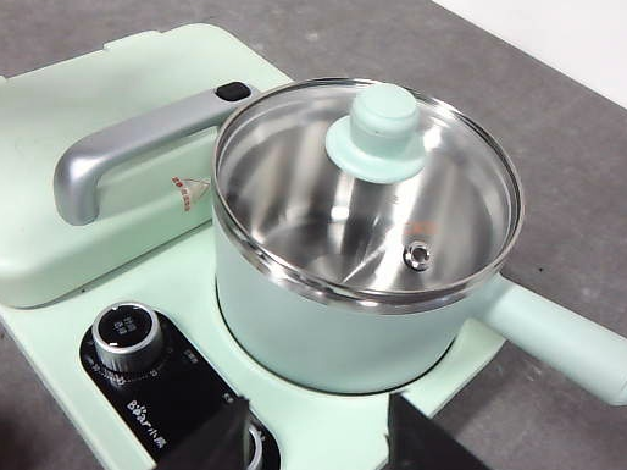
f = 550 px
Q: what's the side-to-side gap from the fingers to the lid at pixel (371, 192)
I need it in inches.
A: Roughly 1.0 inches to the right.
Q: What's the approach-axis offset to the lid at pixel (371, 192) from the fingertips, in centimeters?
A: Still 16.0 centimeters.
